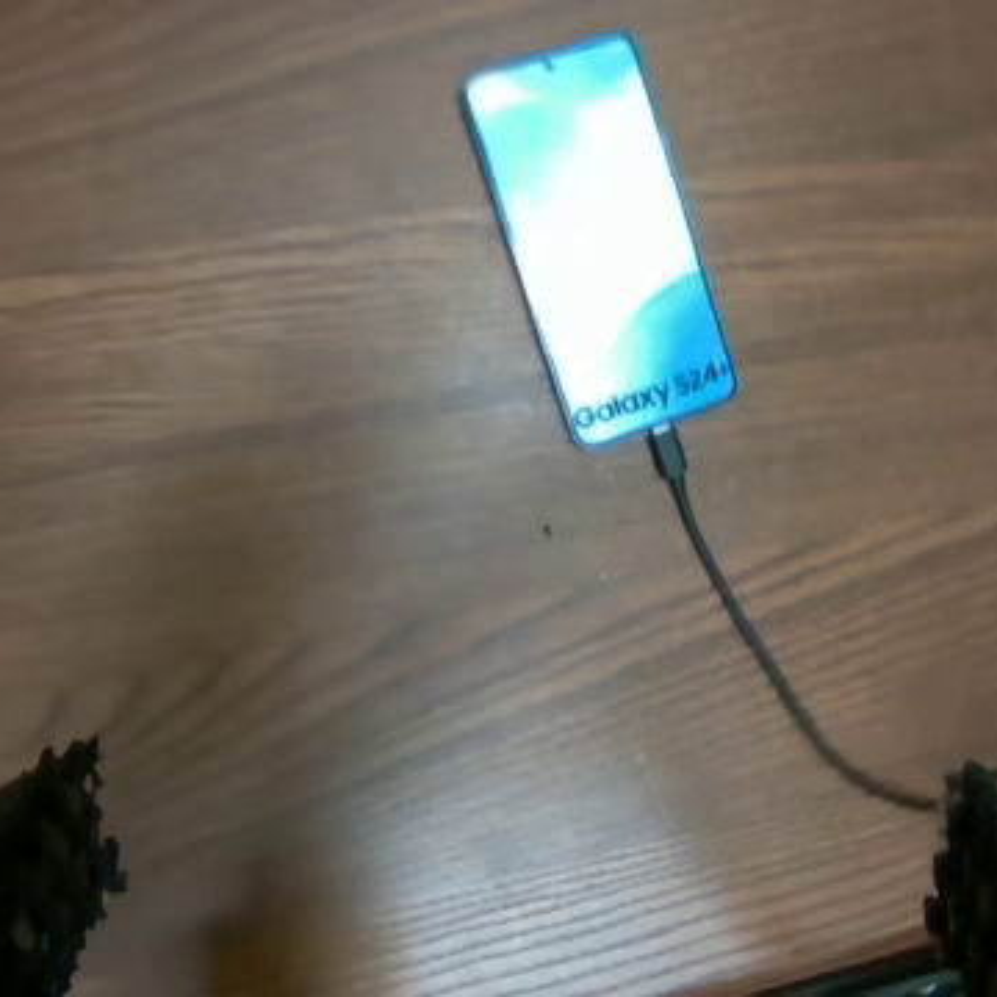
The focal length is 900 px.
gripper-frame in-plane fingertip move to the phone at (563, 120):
right 1.3 cm, up 5.0 cm
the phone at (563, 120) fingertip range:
33.0 cm
